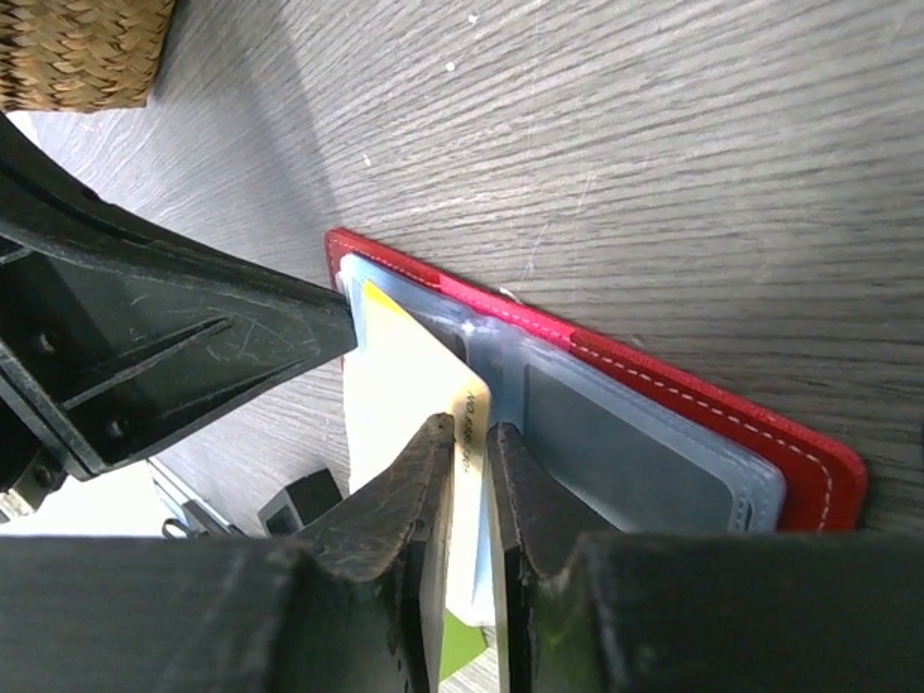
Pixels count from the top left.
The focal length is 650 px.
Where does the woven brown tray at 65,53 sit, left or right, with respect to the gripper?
left
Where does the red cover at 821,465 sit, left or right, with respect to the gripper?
right
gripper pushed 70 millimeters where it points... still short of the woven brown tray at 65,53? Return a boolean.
true
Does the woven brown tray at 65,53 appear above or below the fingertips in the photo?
above
